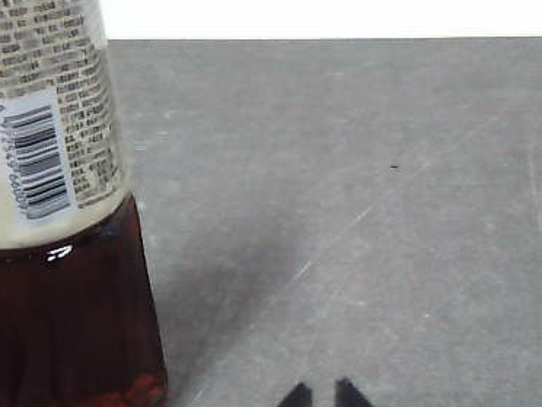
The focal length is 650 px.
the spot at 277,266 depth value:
35 cm
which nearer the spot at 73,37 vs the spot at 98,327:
the spot at 73,37
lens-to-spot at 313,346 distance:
30 cm
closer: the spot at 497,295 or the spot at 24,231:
the spot at 24,231
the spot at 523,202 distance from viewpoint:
40 cm
